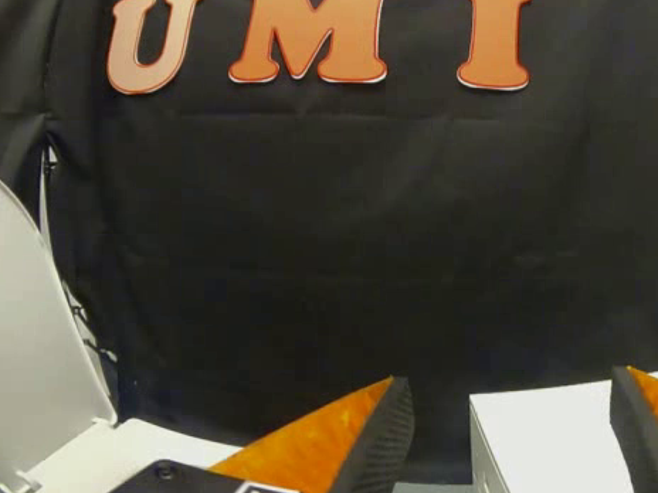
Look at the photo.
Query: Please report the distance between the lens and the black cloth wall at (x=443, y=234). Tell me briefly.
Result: The black cloth wall at (x=443, y=234) sits about 104.9 cm away.
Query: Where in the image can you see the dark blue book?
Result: I can't find the dark blue book in this picture.
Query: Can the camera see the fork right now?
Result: Nope
